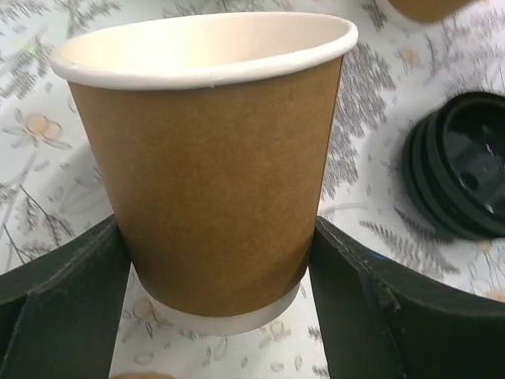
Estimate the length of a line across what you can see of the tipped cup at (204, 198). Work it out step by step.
Physical span ~ 11.7 cm
Endpoints: (204, 15), (204, 333)
Span in pixels = 333 - 15 = 318 px
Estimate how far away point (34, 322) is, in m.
0.071
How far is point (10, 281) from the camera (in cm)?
8.2
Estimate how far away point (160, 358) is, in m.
0.190
